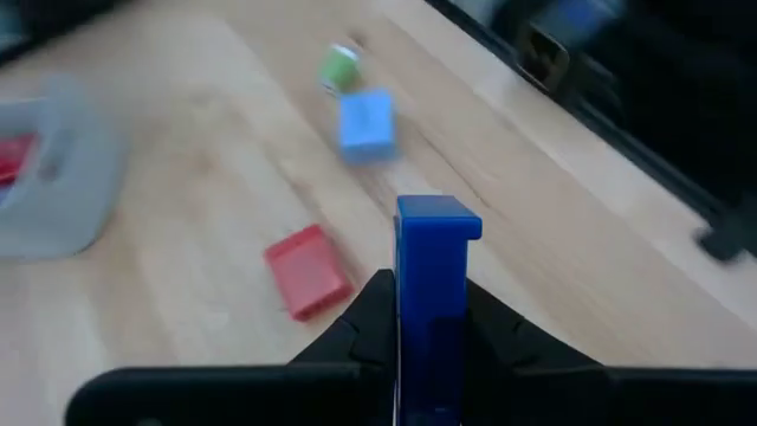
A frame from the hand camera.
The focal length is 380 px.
**Give me the width of the red block at pixel (301, 258), please.
A. 2.8 cm B. 4.6 cm**
B

